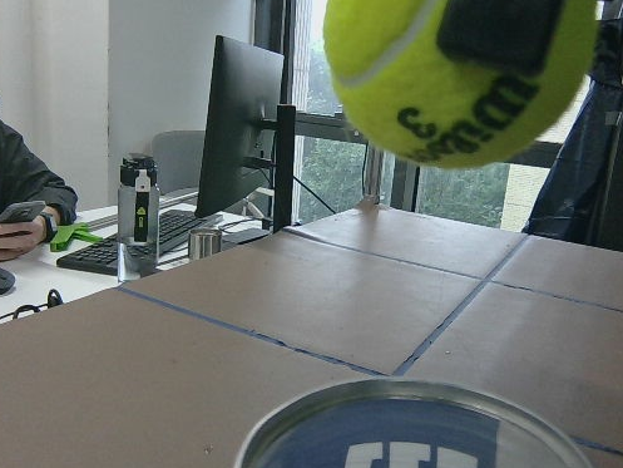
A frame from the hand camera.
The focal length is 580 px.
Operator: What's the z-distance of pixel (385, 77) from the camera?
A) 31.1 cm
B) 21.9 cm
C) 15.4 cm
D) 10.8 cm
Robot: C) 15.4 cm
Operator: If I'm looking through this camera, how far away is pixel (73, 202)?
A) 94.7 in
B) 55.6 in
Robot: B) 55.6 in
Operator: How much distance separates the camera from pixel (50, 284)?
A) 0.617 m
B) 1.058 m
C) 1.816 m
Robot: B) 1.058 m
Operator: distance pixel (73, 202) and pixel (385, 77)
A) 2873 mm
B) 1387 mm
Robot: B) 1387 mm
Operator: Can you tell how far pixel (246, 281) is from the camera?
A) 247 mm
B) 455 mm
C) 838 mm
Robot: C) 838 mm
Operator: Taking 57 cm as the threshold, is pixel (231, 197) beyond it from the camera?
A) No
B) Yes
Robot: B) Yes
